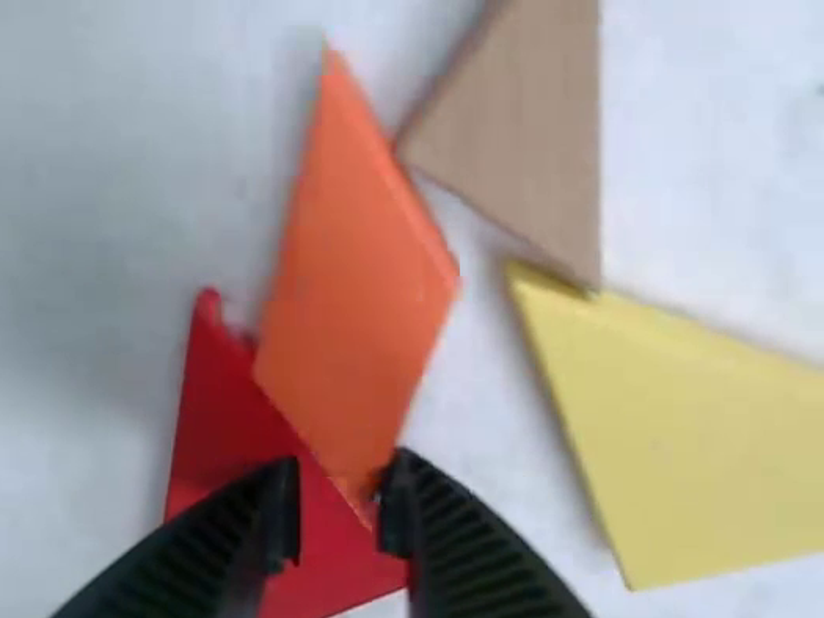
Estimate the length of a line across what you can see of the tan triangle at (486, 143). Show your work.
Physical span ≈ 2.4 cm
Edge pixels: (396, 143), (598, 143)
Span in pixels = 598 − 396 = 202 px
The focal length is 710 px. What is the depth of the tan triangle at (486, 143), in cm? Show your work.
Depth = focal length × physical span ÷ span in pixels = 710 × 2.4 ÷ 202 = 8.4 cm
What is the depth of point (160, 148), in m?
0.091
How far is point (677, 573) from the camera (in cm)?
12.4
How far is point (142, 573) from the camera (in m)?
0.097
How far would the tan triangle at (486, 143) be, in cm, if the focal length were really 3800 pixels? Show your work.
Depth = focal length × physical span ÷ span in pixels = 3800 × 2.4 ÷ 202 = 45.1 cm
